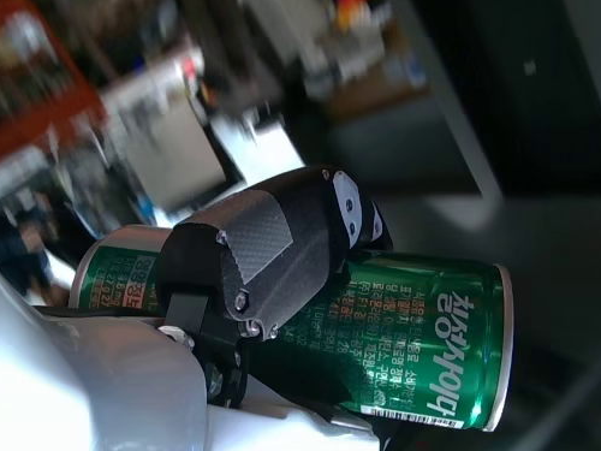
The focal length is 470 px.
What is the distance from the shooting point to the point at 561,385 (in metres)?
3.437

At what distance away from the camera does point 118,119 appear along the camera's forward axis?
181.6 cm

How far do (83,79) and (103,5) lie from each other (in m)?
0.925

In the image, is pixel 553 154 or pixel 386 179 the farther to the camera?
pixel 386 179

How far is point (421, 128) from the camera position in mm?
3977

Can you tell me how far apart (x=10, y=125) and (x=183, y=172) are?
2.395 ft

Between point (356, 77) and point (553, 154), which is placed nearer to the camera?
point (553, 154)

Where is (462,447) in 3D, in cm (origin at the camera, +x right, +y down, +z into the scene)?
(135.9, 187.1, 380.5)

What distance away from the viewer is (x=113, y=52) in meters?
2.071

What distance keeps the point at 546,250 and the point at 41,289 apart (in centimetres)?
341.8

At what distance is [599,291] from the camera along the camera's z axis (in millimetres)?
3211

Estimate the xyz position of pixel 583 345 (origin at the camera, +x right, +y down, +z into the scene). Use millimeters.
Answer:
(2249, 953, 3585)

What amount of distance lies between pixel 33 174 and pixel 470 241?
3.579m

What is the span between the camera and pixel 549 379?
3.577 metres

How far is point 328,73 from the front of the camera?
4239 mm

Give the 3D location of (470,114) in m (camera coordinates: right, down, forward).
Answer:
(1.151, -0.748, 3.186)

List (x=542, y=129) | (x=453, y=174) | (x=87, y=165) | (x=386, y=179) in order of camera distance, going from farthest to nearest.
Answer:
(x=386, y=179) > (x=453, y=174) > (x=542, y=129) > (x=87, y=165)

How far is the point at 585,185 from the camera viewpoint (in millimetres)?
2866

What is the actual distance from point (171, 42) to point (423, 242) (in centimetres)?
329.6

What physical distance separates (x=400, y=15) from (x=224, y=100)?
1.430m

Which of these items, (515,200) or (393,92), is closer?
(515,200)

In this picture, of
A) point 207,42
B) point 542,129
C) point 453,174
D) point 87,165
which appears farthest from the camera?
point 453,174

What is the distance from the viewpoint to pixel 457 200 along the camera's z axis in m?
4.038
